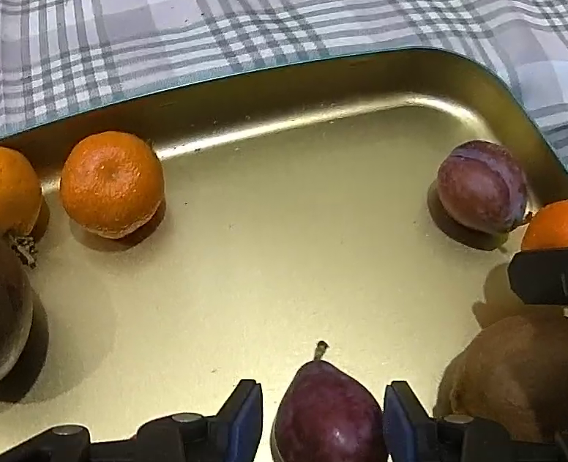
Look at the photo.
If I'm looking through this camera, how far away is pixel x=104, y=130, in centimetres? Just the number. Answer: 23.0
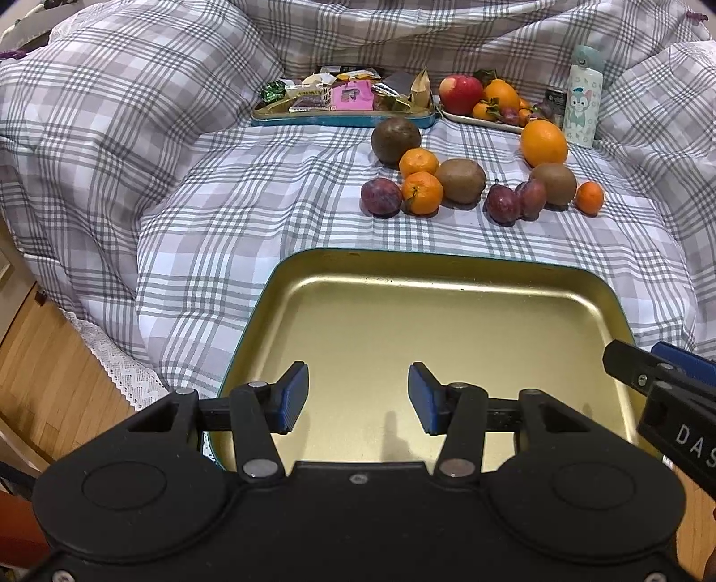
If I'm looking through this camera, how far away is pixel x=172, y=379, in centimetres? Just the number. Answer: 24.7
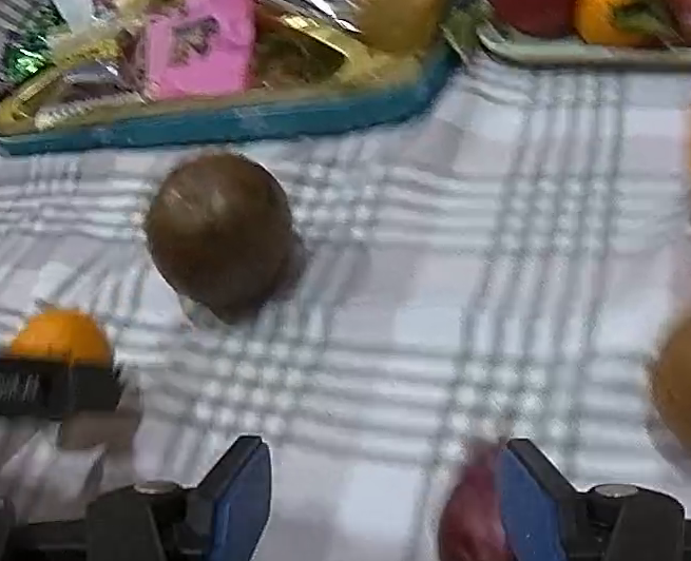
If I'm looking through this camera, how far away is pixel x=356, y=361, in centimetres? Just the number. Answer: 28.7
